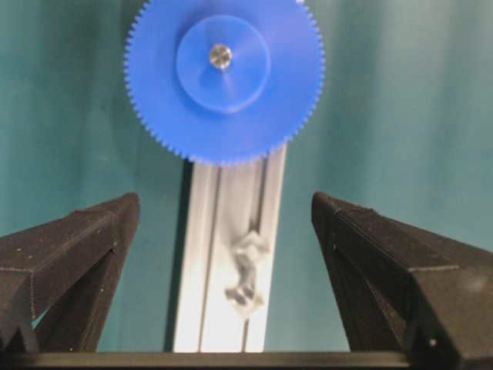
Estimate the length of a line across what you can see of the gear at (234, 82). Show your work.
Physical span: about 11.2 cm
Edges: (126, 82), (323, 82)
Apparent span = 323 - 126 = 197 px
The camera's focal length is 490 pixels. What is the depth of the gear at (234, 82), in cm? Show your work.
Distance from the camera = focal length * physical span / apparent span = 490 * 11.2 / 197 = 27.9 cm
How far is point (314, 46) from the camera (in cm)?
27.3
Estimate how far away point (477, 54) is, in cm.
33.2
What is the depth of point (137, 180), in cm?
33.1
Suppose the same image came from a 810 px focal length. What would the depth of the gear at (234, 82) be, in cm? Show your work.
Distance from the camera = focal length * physical span / apparent span = 810 * 11.2 / 197 = 46.1 cm
